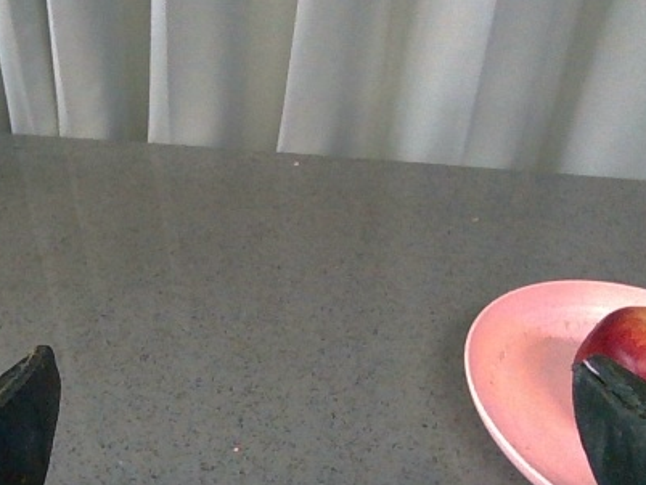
[request] Depth estimate for the spot at pixel (344, 399), please.
[reply] 0.420 metres
[request] Please tell me the depth of the spot at pixel (585, 47) as seen from the camera.
[reply] 0.684 metres
[request] The spot at pixel (355, 135) is how far from the camera?
[reply] 0.745 metres
[request] Would the spot at pixel (69, 16) be farther from the viewpoint than the spot at pixel (126, 482)? Reply YES or NO.
[reply] YES
[request] Going by depth from the camera, is the spot at pixel (381, 466) the nearer one relative to the spot at pixel (66, 114)? Reply YES or NO.
[reply] YES
